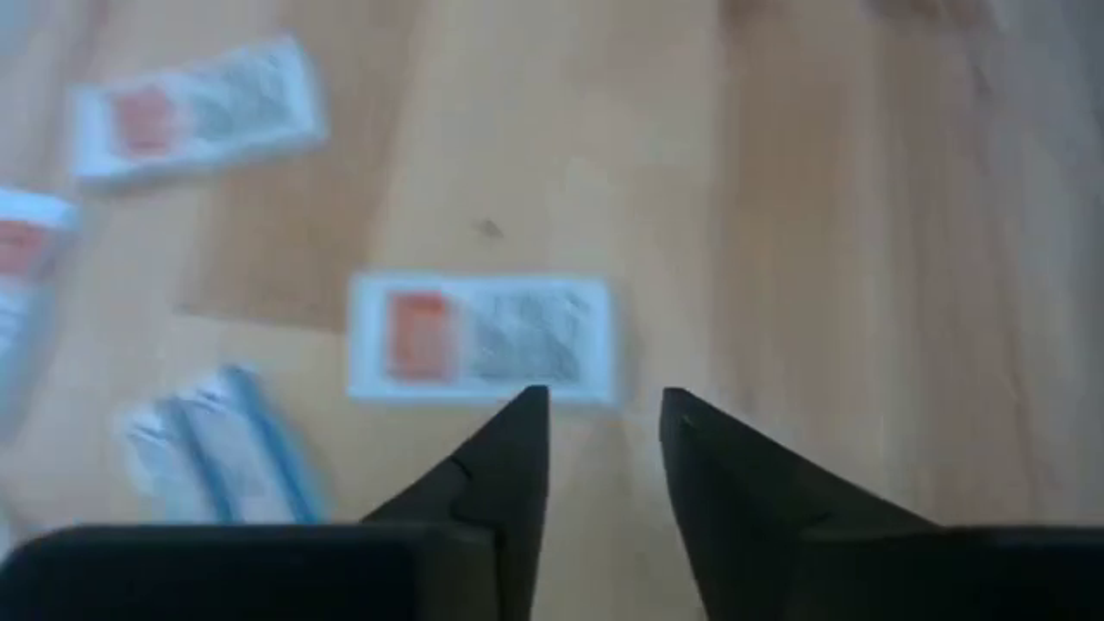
the narrow white strip packet located at (228, 111) estimated length:
7 cm.
distance from camera to the narrow white strip packet located at (228, 111):
15 cm.
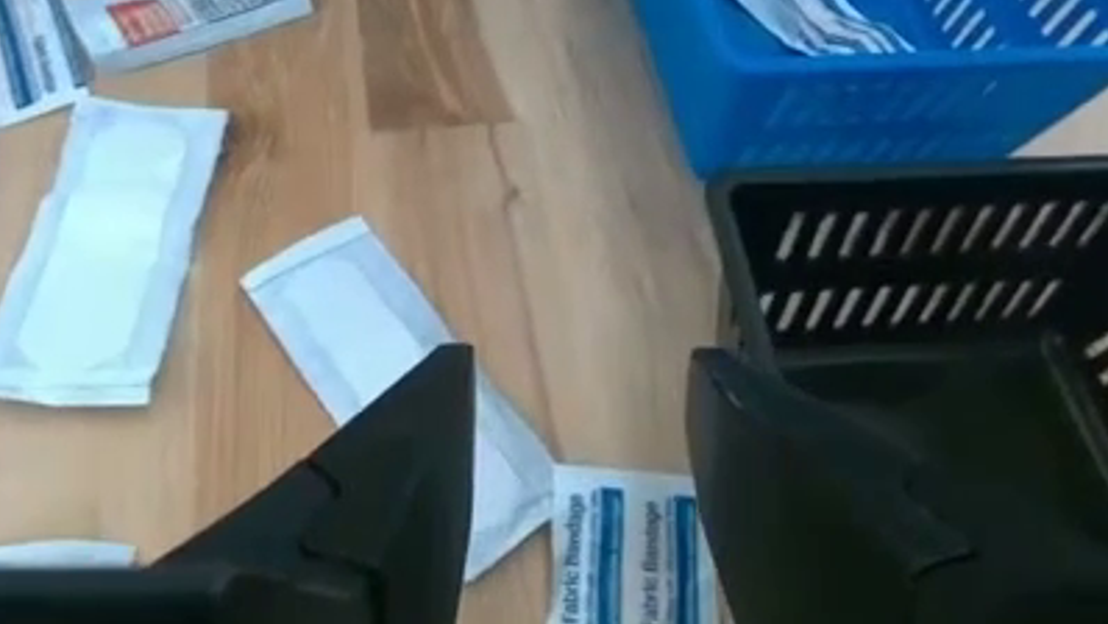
distance from camera to the plain white packet located at (349, 316):
21 cm.
